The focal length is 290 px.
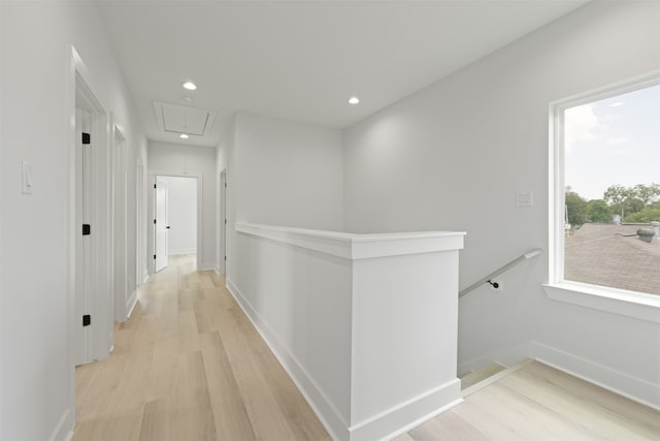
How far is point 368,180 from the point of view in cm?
430

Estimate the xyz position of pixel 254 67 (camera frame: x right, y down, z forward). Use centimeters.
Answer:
(-75, -151, 285)

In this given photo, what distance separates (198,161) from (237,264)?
3068 millimetres

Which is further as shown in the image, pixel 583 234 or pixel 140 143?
pixel 140 143

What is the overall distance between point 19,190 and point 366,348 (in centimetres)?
157

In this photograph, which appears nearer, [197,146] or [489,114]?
[489,114]

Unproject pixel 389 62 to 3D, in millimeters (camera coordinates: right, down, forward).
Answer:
(570, -1516, 2771)

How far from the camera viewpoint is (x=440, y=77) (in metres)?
3.06

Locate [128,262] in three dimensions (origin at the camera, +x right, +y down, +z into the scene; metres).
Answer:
(-2.33, 0.49, 3.33)

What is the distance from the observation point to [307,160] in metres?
4.55

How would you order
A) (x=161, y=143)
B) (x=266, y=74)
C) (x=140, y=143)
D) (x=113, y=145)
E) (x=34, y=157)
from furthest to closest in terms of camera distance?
(x=161, y=143) → (x=140, y=143) → (x=266, y=74) → (x=113, y=145) → (x=34, y=157)

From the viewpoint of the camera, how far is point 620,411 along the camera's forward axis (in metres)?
1.68

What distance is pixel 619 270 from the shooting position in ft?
6.42

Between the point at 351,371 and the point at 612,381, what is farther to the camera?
the point at 612,381

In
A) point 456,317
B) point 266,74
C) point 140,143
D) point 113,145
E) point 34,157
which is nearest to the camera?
point 34,157

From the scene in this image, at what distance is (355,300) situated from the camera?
1.40 metres

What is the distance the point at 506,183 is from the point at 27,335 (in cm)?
311

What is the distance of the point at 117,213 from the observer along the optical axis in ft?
9.12

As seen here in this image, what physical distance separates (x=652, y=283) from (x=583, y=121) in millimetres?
1179

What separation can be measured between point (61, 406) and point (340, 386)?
1395 millimetres

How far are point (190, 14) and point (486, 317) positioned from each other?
3464 millimetres

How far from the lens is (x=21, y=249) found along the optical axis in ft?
3.53

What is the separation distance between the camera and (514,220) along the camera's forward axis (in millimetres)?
2420
